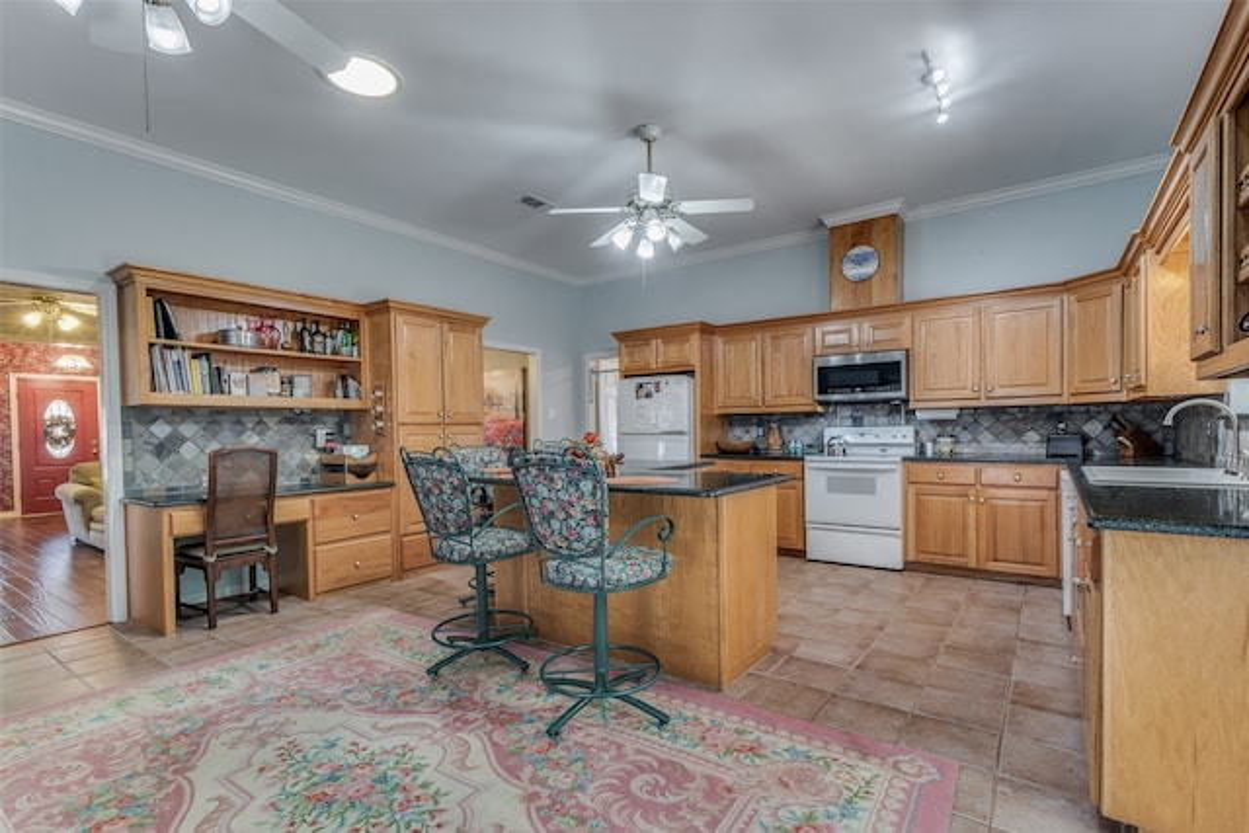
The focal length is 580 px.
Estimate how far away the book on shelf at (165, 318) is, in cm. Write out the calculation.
Opposite edges: (161, 297), (169, 340)
Physical span ≈ 27.0 cm
Span in pixels = √((169 − 161)² + (340 − 297)²) = 44 px
Depth = focal length × physical span / span in pixels = 580 × 27.0 / 44 = 355.9 cm
